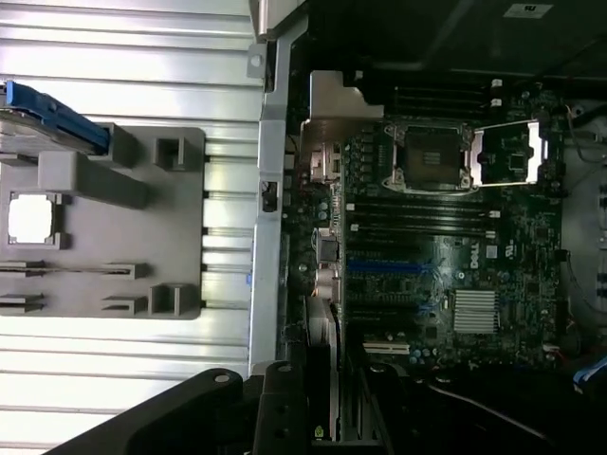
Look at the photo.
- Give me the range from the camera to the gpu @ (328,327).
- 14.1 centimetres
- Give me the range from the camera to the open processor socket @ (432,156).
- 38.9 centimetres
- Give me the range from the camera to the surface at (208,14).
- 40.9 centimetres
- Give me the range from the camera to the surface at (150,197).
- 39.8 centimetres
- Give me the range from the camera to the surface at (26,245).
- 38.5 centimetres
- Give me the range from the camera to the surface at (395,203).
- 38.7 centimetres
